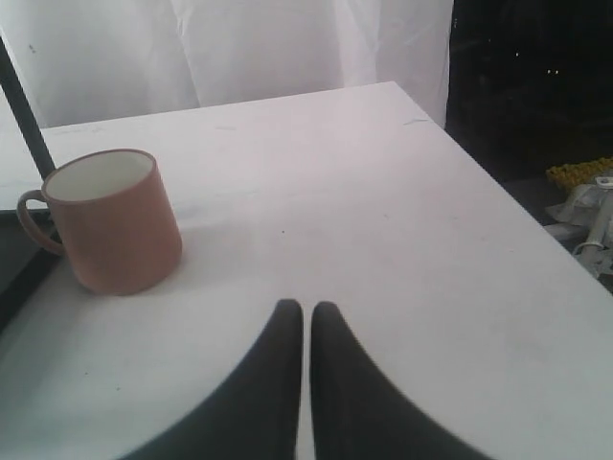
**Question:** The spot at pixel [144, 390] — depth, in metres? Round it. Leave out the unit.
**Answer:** 0.33

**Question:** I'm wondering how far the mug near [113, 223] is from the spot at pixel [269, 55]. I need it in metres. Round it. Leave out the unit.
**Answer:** 0.49

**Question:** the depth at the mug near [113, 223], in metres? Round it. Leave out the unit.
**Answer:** 0.36

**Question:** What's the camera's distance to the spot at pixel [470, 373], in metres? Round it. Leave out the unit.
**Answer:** 0.31

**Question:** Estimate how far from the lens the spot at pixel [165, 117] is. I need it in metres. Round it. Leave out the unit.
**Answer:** 0.75

